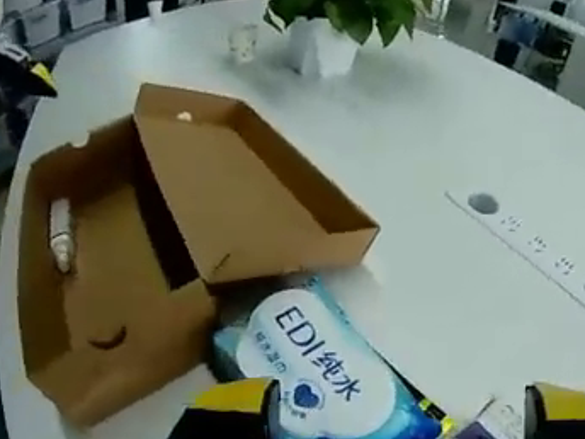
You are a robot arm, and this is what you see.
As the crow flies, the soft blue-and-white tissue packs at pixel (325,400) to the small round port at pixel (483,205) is 13 in.
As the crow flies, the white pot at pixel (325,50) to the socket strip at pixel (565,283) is 23 in.
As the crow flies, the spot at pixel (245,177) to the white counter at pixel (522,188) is 14 in.
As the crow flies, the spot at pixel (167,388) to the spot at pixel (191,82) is 24 in.
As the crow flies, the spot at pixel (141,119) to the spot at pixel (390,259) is 13 in.
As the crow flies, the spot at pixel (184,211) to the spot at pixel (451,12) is 213 in.
